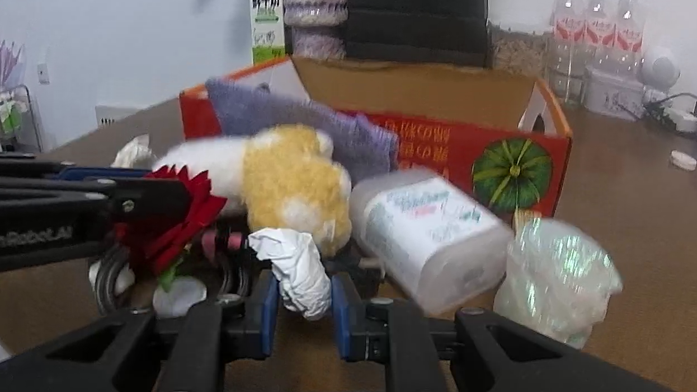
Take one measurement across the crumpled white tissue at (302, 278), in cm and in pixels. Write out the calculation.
Actual size ≈ 3.5 cm
Edges: (271, 228), (325, 314)
Size in the image = √((325 − 271)² + (314 − 228)²) = 102 px
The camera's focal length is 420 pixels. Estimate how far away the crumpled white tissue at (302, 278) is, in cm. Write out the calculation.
Distance = focal length × actual size ÷ size in the image = 420 × 3.5 ÷ 102 = 14.4 cm
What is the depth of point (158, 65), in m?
1.142
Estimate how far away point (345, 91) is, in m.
0.534
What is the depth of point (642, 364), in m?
0.150
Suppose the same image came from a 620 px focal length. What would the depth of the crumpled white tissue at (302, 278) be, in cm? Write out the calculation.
Distance = focal length × actual size ÷ size in the image = 620 × 3.5 ÷ 102 = 21.3 cm
